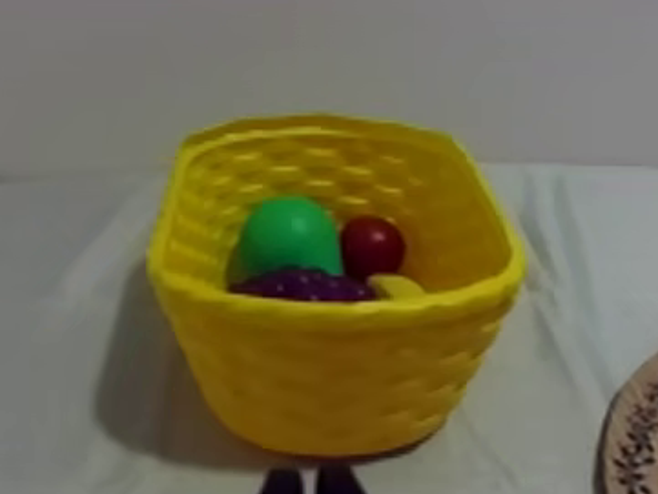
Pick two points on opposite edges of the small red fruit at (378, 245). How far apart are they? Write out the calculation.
Real span ≈ 4.3 cm
Edge pixels: (344, 251), (403, 241)
Span in the image = √((403 − 344)² + (251 − 241)²) = 60 px
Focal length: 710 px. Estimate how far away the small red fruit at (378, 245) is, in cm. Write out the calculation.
Depth = focal length × real span ÷ span in the image = 710 × 4.3 ÷ 60 = 50.9 cm
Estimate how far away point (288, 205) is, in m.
0.47
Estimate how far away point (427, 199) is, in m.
0.48
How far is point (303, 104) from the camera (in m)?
0.68
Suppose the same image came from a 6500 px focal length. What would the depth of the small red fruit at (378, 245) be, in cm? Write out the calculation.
Depth = focal length × real span ÷ span in the image = 6500 × 4.3 ÷ 60 = 465.8 cm
